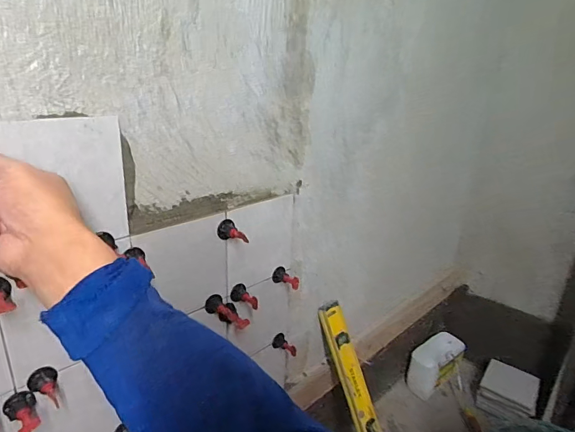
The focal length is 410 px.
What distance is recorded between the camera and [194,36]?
0.521 meters

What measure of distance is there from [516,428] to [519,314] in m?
0.486

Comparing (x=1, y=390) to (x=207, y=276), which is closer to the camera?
(x=1, y=390)

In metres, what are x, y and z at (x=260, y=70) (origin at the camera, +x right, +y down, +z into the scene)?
(-0.040, -0.218, 0.612)

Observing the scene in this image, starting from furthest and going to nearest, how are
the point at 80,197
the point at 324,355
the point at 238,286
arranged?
the point at 324,355
the point at 238,286
the point at 80,197

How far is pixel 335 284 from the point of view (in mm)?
969

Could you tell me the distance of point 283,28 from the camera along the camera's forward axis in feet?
2.034

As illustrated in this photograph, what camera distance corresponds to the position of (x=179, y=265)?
61.3cm

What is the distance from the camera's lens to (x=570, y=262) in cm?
105.8

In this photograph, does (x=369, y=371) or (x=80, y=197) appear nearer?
(x=80, y=197)

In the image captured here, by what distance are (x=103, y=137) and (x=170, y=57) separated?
0.441 feet

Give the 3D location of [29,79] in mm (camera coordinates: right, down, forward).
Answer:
(-259, -137, 408)

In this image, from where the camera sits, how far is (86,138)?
0.443m

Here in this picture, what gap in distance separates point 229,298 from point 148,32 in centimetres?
40.9

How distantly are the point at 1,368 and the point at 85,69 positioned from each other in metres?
0.343

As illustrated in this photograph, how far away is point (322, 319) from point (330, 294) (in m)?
0.065

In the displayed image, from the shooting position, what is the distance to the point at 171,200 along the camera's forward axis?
564mm

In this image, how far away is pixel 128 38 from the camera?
46.4 centimetres

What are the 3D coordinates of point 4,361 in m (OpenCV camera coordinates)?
(-0.314, 0.162, 0.451)

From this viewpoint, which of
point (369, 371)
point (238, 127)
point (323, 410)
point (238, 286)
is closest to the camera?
point (238, 127)

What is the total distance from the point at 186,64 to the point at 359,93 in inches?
14.98

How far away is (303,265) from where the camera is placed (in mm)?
832

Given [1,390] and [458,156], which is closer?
[1,390]
